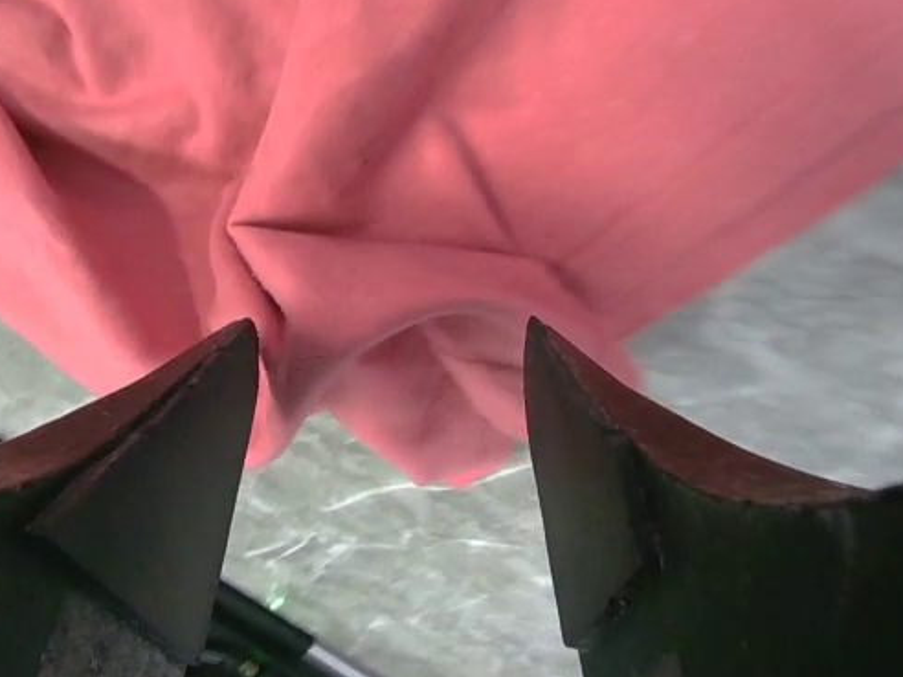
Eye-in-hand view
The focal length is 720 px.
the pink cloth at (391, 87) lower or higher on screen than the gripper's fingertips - higher
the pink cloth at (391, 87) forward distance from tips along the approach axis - 0.07m
